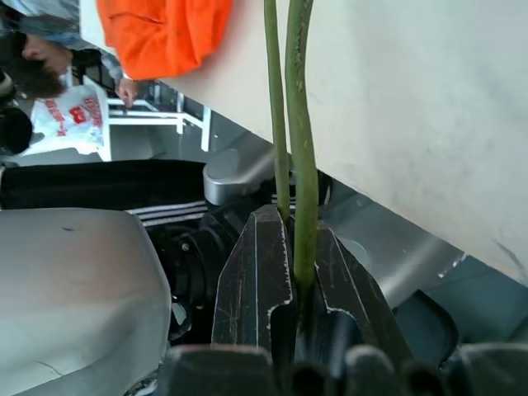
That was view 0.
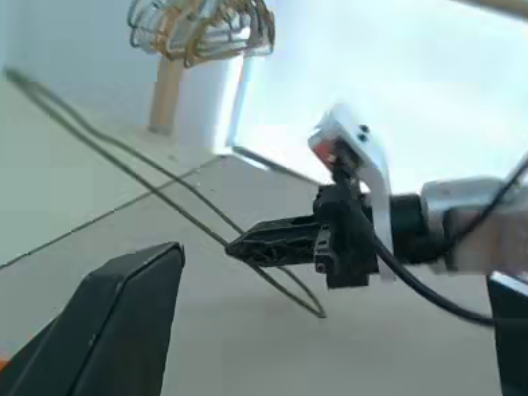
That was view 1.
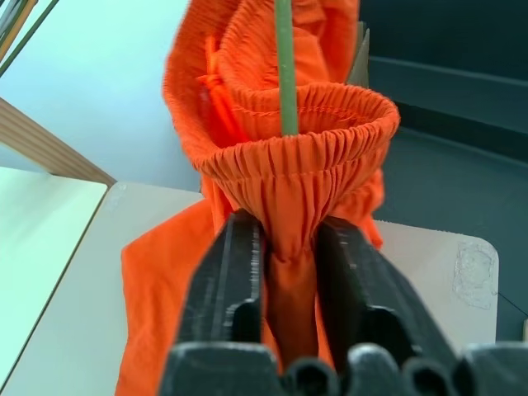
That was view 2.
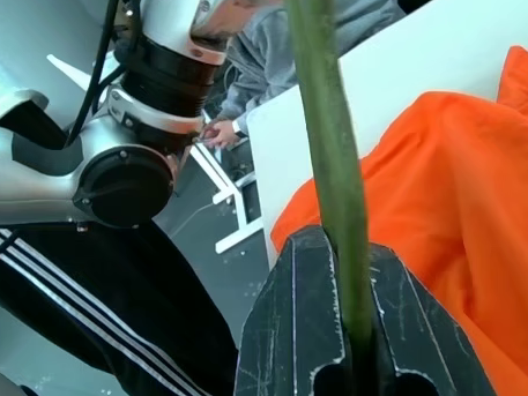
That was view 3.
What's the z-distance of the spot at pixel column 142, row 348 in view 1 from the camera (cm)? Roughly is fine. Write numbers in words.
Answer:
Eight centimetres
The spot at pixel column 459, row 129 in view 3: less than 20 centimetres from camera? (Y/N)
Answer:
N
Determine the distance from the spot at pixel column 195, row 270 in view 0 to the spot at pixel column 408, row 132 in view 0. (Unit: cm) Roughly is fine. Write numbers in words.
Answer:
Twenty-five centimetres
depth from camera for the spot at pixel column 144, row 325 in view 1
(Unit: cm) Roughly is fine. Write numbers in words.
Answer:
Eight centimetres
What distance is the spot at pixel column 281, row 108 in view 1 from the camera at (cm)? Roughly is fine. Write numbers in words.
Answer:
Ninety-six centimetres
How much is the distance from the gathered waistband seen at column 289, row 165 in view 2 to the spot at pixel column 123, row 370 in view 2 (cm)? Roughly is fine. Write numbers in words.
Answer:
Twenty-nine centimetres
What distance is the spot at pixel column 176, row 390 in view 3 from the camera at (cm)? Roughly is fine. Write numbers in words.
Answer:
Eighty-seven centimetres
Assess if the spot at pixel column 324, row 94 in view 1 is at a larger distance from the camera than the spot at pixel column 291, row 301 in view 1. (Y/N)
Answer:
Y
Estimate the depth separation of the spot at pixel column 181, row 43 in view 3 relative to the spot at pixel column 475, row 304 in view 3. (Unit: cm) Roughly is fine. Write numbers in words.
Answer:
Six centimetres
